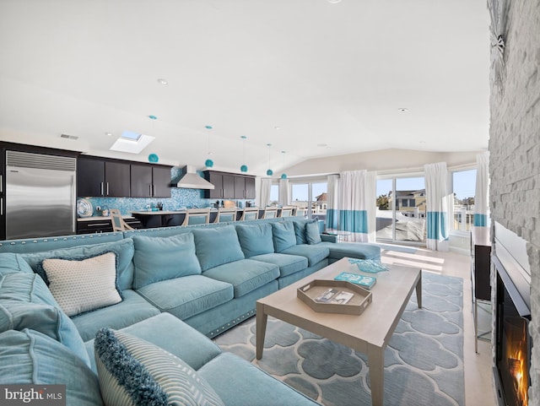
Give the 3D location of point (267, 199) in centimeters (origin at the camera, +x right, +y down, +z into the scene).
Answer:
(-8, -13, 892)

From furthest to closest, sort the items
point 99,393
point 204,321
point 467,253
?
point 467,253 → point 204,321 → point 99,393

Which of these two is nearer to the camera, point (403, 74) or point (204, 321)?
point (204, 321)

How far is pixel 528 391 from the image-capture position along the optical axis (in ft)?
2.30

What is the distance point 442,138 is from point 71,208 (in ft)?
22.3

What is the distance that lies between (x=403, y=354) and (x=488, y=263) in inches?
40.8

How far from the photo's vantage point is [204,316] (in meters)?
1.90

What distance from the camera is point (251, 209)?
5.52m

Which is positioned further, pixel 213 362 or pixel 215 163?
pixel 215 163

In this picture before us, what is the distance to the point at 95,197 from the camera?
16.3 feet

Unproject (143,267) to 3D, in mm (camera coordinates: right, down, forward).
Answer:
(-1061, 540, 2021)

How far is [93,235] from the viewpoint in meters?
2.07

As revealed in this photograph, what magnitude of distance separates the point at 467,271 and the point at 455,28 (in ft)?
12.5

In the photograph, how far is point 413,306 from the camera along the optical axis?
2598 millimetres

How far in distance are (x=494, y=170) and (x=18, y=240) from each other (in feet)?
10.7

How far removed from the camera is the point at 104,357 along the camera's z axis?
1.90ft

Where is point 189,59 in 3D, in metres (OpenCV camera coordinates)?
(-0.84, -1.49, 2.50)

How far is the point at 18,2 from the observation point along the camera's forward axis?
177cm

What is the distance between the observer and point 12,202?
11.9ft

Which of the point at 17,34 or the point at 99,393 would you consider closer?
the point at 99,393

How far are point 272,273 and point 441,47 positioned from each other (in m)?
2.46

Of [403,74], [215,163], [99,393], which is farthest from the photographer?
[215,163]

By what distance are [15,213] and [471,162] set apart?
839 cm
